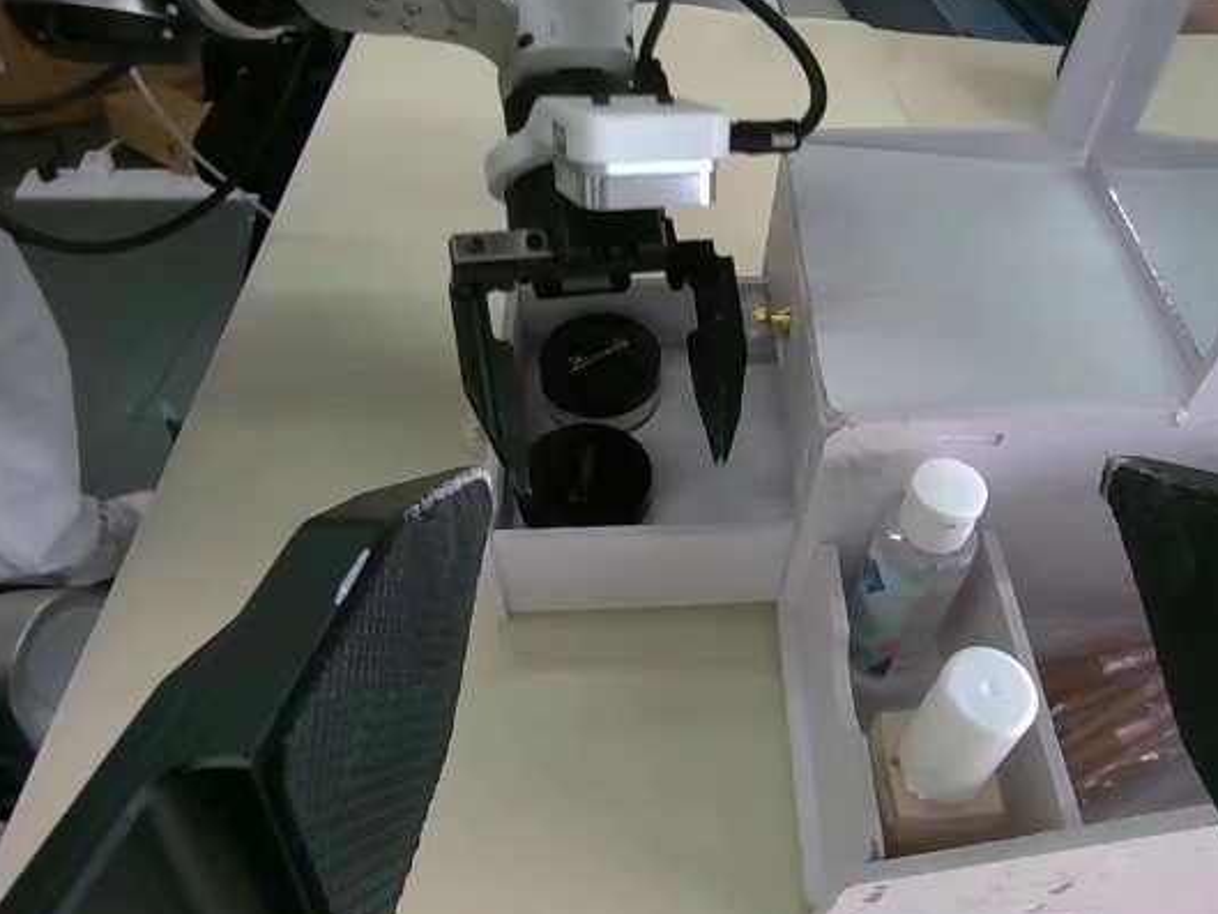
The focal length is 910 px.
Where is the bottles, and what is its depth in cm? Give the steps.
Pixel: (906, 588)
Edge pixels: (869, 554), (958, 593)
Size in pixels = √((958 - 869)² + (593 - 554)²) = 97 px
Physical size ≈ 3.1 cm
Distance from the camera = focal length · physical size / size in pixels = 910 · 3.1 / 97 = 29.1 cm
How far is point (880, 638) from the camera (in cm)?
30.5
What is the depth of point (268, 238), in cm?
47.6
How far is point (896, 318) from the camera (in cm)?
30.2
